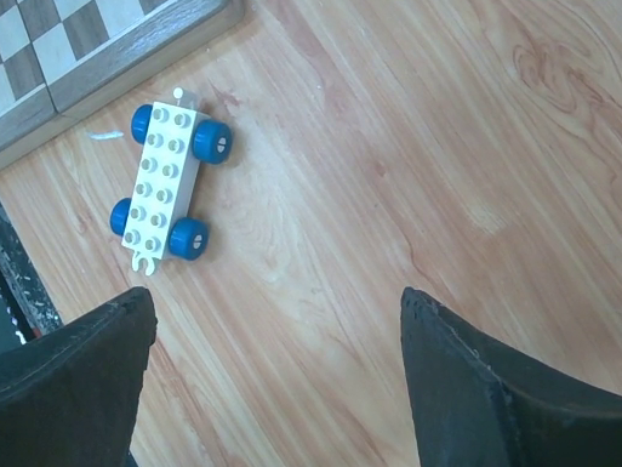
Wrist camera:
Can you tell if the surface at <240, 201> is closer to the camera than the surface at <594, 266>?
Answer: no
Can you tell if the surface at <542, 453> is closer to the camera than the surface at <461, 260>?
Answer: yes
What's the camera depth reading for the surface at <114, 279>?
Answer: around 371 mm
